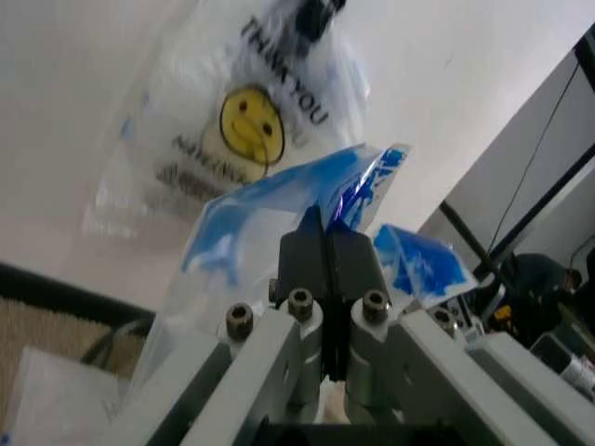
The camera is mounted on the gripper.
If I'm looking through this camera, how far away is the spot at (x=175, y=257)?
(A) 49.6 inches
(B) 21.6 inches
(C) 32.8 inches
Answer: B
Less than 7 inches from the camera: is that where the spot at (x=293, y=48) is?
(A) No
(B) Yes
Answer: A
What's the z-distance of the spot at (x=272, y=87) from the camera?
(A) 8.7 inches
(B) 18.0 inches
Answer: B
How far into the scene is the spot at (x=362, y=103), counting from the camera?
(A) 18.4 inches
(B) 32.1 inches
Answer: A
